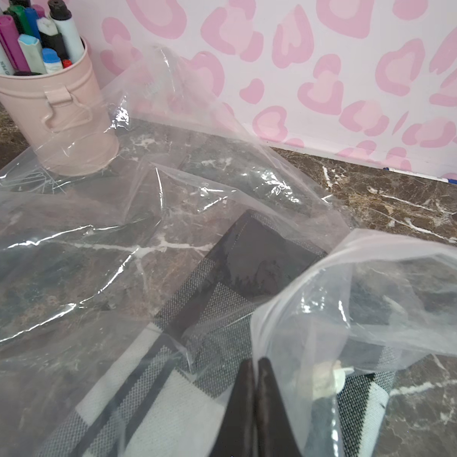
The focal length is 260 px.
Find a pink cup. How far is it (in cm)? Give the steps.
Location: (54, 105)
Endpoints: (13, 120), (91, 66)
Span in the image = sqrt((91 - 13)^2 + (120 - 66)^2) = 95 px
Real span ≈ 9.0 cm
Depth = focal length * real span / span in the image = 260 * 9.0 / 95 = 24.6 cm
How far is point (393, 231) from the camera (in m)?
0.350
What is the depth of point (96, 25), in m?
0.321
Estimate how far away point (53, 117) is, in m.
0.246
